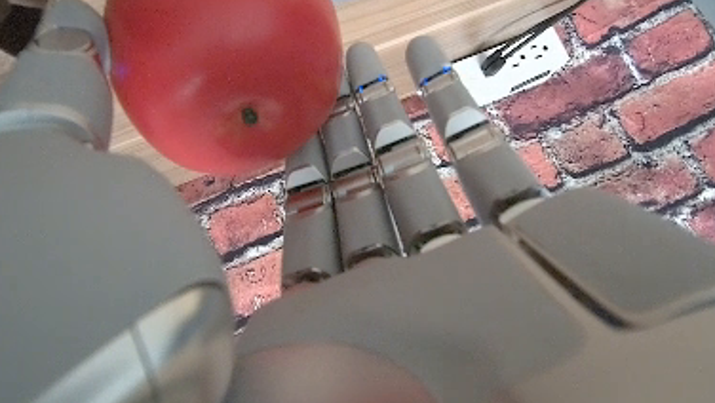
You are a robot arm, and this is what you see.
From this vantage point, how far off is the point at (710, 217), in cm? 53.3 centimeters, roughly.
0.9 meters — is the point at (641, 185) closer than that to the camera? yes
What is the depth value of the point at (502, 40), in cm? Looks like 50.5 centimeters.
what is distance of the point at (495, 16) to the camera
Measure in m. Its depth is about 0.431 meters.
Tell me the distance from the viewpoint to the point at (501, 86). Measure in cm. 53.0 centimeters.
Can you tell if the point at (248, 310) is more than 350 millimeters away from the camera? yes
